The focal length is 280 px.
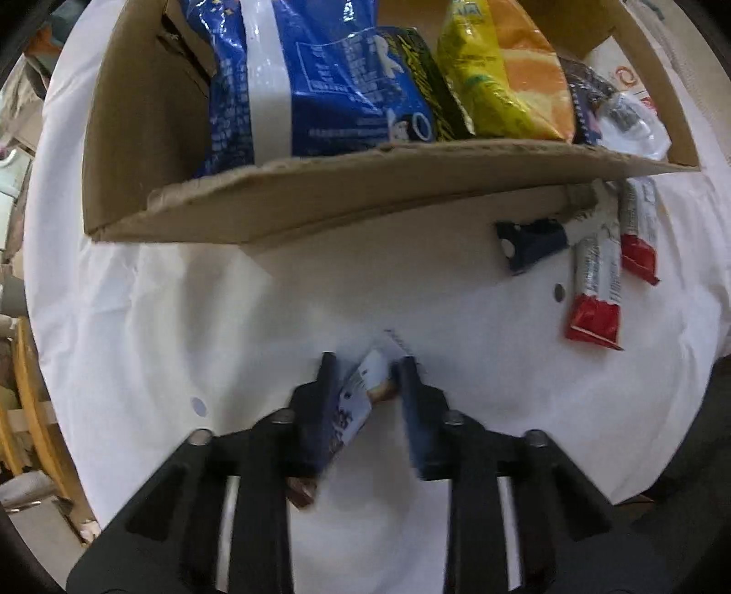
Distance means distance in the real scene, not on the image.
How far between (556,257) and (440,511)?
6.08 inches

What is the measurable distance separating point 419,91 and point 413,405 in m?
0.112

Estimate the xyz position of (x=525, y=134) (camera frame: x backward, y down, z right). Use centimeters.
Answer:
(-7.3, -5.3, 5.3)

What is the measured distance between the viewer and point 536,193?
5.31 inches

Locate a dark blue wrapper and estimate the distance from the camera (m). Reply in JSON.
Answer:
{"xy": [530, 242], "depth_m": 0.122}

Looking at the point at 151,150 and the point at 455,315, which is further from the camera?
the point at 455,315

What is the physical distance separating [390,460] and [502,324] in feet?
0.282

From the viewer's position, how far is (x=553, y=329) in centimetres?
12.9

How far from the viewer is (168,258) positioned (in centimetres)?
12.5

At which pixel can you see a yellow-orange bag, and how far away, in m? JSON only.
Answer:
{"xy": [507, 78], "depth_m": 0.073}

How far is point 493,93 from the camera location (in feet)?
0.241

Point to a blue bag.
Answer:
(320,87)

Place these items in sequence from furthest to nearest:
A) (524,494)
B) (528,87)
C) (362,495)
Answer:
1. (362,495)
2. (528,87)
3. (524,494)

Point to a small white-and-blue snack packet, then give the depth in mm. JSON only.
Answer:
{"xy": [361, 398], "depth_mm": 109}

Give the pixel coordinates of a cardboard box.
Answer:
[320, 201]

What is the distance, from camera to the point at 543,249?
12.3cm

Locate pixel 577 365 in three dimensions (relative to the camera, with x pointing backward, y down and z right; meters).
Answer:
(-0.126, 0.042, 0.122)

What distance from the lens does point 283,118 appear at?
59mm

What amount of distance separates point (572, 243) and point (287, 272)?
15.0 centimetres

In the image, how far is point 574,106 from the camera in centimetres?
6.7

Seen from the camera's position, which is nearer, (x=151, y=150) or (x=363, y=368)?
(x=151, y=150)

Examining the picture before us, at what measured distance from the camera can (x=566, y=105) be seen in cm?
6.8
